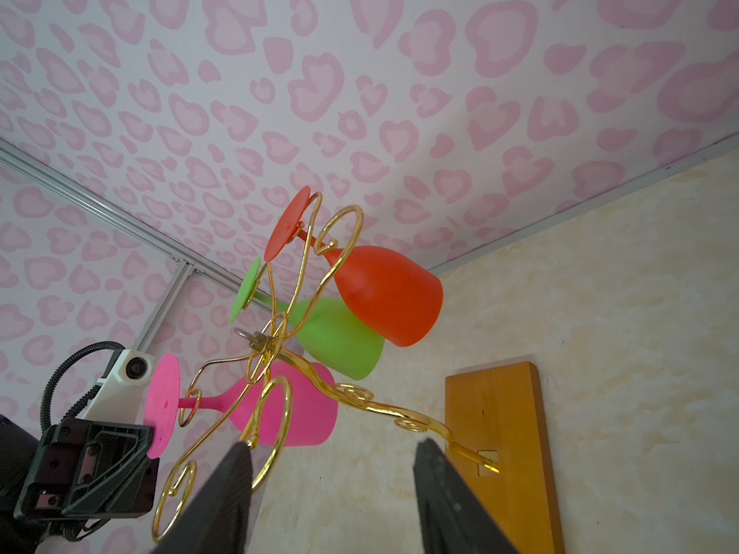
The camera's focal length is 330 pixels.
Camera distance of the point at [164, 442] (m)?
0.227m
Camera distance of the point at [7, 13] (m)?
0.425m
Camera distance of the point at [541, 122] (m)?
0.436m
